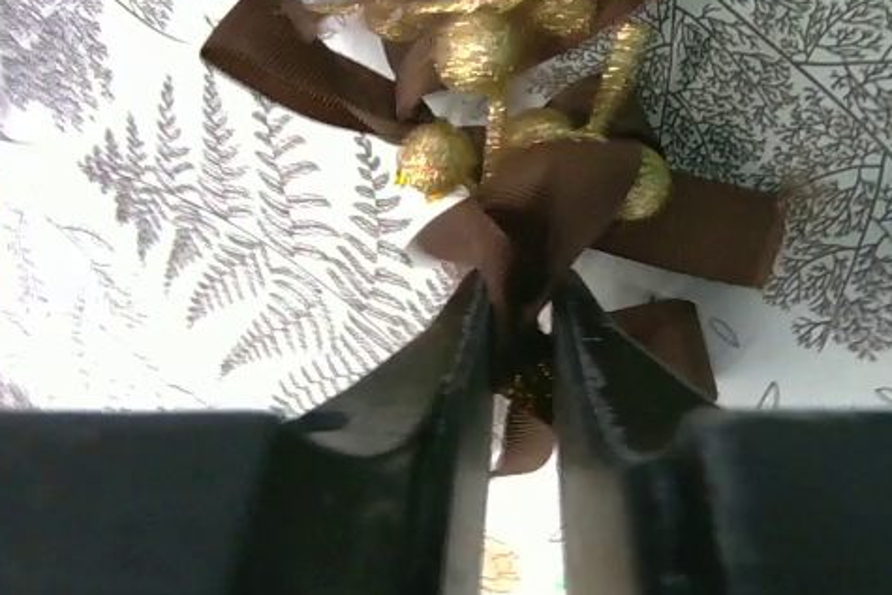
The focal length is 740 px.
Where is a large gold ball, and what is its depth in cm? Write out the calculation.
Pixel: (477, 44)
Endpoints: (434, 52), (522, 52)
Span in pixels = 522 - 434 = 88 px
True span: about 1.6 cm
Depth = focal length * true span / span in pixels = 740 * 1.6 / 88 = 13.5 cm
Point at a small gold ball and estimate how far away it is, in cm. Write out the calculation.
Pixel: (436, 160)
Endpoints: (401, 143), (471, 175)
Span in pixels = sqrt((471 - 401)^2 + (175 - 143)^2) = 77 px
True span: about 1.6 cm
Depth = focal length * true span / span in pixels = 740 * 1.6 / 77 = 15.4 cm
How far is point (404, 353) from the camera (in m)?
0.097
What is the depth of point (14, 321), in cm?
26.1
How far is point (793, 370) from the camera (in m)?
0.146
